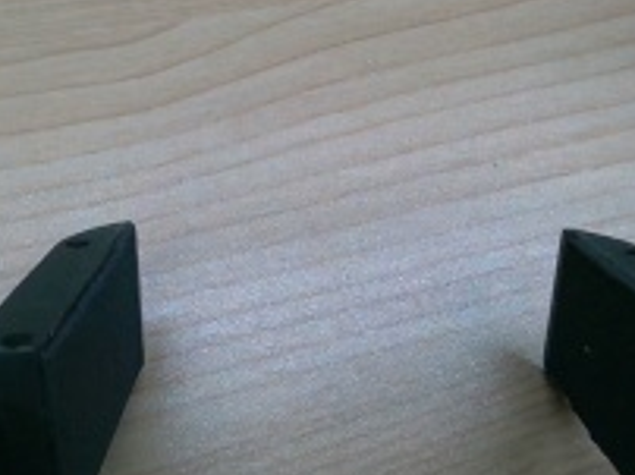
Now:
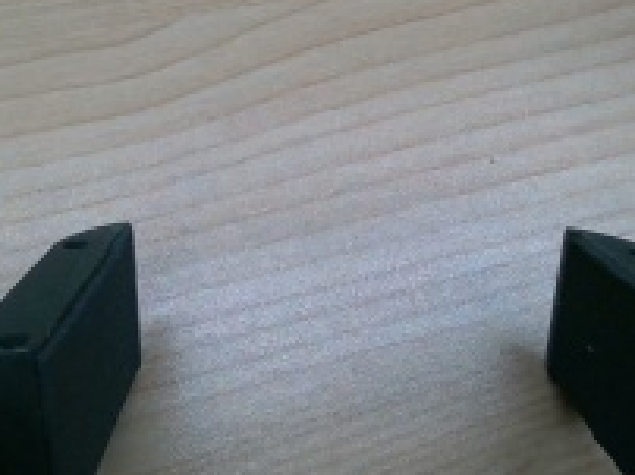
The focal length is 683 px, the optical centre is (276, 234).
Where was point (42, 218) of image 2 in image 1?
[48, 216]
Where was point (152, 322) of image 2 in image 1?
[157, 321]
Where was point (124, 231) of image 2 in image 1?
[126, 230]
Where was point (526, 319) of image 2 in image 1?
[529, 322]
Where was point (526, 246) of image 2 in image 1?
[529, 250]
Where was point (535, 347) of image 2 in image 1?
[537, 349]
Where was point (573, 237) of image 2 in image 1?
[570, 237]
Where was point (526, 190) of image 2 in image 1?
[529, 195]
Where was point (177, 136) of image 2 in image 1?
[183, 136]
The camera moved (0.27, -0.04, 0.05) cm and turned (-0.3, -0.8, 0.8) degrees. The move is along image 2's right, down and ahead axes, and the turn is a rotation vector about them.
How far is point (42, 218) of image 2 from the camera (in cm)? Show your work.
Match in image 1: (48, 216)
Lens distortion: small
Without the rotation = (48, 216) rotated by (0.3, 0.8, -0.8) degrees = (58, 216)
Shift in x = 58 - 42 = 16 px
Pixels from centre = 58 - 276 = -218 px
Depth = (focal length * move right - pixels from centre * move ahead) / shift = (683 * 0.27 - (-218) * 0.05) / 16 = (184.41 - (-10.9)) / 16 = 195.31 / 16 = 12.2 cm
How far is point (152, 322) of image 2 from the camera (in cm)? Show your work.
Match in image 1: (157, 321)
Lens distortion: small
Without the rotation = (157, 321) rotated by (0.3, 0.8, -0.8) degrees = (168, 319)
Shift in x = 168 - 152 = 16 px
Pixels from centre = 168 - 276 = -108 px
Depth = (focal length * move right - pixels from centre * move ahead) / shift = (683 * 0.27 - (-108) * 0.05) / 16 = (184.41 - (-5.4)) / 16 = 189.81 / 16 = 11.9 cm
